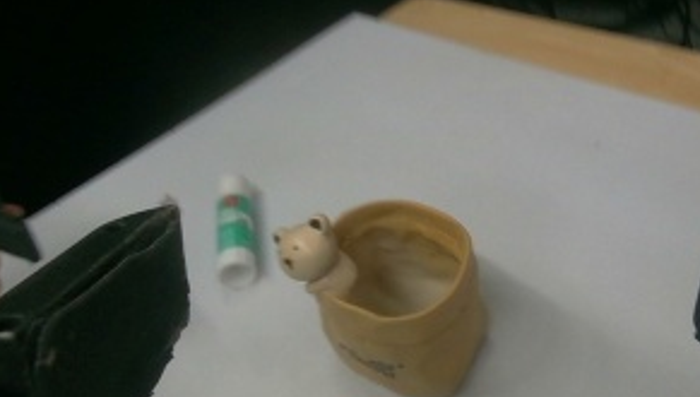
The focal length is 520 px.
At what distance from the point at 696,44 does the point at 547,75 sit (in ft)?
4.190

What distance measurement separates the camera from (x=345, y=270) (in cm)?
23.2

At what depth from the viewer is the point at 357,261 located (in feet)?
0.927

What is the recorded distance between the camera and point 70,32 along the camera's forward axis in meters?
1.018

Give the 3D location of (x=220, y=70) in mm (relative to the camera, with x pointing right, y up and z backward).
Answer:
(-293, 291, -1214)

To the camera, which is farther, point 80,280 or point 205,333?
point 205,333

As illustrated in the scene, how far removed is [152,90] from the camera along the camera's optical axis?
1.139 metres

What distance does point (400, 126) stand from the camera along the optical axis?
433 millimetres

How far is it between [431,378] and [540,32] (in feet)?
1.293

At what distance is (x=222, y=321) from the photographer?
341 millimetres

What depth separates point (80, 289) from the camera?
0.066m

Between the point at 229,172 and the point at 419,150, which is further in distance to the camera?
the point at 229,172

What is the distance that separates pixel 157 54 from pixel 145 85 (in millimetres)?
70

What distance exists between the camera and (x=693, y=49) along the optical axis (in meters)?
1.361

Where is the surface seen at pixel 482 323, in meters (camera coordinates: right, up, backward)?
(0.067, -0.063, -0.259)

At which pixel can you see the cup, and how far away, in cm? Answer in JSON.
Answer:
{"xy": [400, 299], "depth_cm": 30.0}

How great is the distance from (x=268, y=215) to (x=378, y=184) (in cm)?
8.7

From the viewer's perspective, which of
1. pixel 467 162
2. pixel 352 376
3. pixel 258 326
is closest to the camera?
pixel 352 376
